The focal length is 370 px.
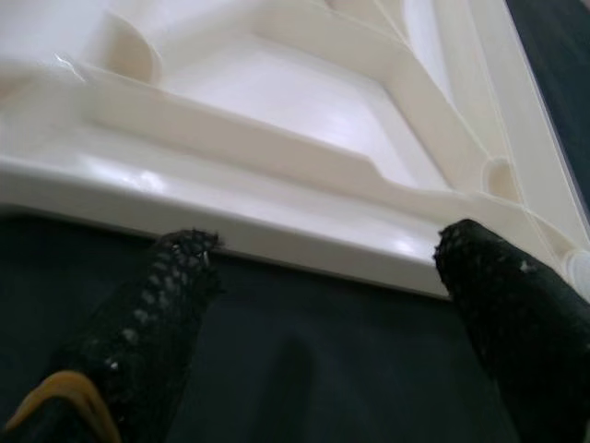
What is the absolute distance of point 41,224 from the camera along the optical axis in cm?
11.5

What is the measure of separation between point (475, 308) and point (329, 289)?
0.263 feet

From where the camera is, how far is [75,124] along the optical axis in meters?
0.129

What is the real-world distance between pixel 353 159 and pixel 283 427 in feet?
0.341

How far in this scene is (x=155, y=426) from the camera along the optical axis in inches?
2.47

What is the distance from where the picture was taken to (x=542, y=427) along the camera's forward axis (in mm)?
61

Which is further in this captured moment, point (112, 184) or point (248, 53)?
point (248, 53)

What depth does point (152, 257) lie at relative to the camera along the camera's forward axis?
76 mm

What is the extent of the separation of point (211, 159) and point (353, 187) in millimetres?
61

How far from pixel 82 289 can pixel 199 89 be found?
0.097m

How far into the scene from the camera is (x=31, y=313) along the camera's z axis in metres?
0.109

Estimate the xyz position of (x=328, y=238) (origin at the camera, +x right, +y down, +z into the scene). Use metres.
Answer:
(0.012, 0.008, 0.139)

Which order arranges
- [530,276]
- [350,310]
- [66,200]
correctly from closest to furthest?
[530,276]
[66,200]
[350,310]

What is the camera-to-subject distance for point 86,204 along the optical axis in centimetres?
11.1

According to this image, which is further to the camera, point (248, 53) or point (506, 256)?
point (248, 53)

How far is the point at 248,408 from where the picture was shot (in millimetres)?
122

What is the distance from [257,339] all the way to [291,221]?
0.044 m

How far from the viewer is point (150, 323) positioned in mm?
62

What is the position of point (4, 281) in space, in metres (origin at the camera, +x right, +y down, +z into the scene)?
(-0.087, 0.019, 0.110)

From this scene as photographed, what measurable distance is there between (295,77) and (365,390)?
6.15 inches

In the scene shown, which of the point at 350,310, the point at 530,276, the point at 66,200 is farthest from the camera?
the point at 350,310

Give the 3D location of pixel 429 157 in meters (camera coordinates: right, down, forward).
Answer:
(0.078, -0.035, 0.217)
